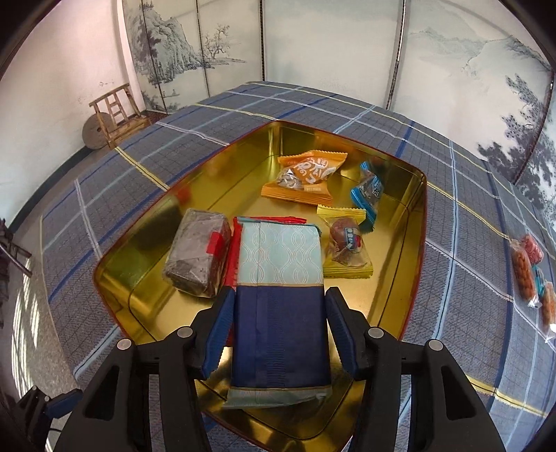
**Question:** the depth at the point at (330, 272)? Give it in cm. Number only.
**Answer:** 15.6

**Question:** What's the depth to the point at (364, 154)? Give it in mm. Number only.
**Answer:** 193

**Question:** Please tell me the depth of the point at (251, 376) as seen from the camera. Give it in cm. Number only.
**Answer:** 8.7

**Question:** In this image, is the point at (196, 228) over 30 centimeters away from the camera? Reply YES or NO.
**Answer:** NO

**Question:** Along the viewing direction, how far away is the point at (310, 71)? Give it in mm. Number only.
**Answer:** 582

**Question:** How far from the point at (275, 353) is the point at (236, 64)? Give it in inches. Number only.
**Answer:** 41.9

